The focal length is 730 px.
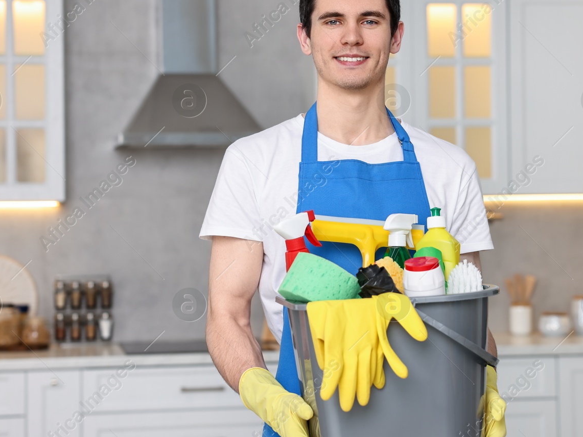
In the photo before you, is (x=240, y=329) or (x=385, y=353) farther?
(x=240, y=329)

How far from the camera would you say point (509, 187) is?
2738 mm

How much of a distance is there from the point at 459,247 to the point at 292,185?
352 mm

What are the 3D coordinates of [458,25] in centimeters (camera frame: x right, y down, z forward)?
(62, -72, 271)

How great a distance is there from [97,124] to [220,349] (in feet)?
6.56

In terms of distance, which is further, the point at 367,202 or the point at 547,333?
the point at 547,333

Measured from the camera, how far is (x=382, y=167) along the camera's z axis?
50.0 inches

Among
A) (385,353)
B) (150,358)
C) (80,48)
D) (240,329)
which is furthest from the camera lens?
(80,48)

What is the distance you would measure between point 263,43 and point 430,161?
6.25ft

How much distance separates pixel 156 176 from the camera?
305 cm

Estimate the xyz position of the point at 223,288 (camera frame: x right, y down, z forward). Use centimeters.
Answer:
(-11, 12, 123)

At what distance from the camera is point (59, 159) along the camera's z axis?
270 cm

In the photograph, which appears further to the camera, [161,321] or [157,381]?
[161,321]

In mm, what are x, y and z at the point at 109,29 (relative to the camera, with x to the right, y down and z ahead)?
(-747, -778, 2992)

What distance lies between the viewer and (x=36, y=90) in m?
2.69

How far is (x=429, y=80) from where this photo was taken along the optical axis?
2706 mm

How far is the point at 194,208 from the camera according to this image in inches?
121

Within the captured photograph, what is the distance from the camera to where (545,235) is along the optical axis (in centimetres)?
314

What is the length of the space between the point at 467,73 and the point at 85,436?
188 cm

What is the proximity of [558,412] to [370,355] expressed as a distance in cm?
198

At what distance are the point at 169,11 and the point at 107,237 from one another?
95 centimetres

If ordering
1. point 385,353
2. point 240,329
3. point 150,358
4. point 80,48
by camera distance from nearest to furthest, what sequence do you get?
point 385,353
point 240,329
point 150,358
point 80,48

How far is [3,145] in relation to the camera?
2669 mm
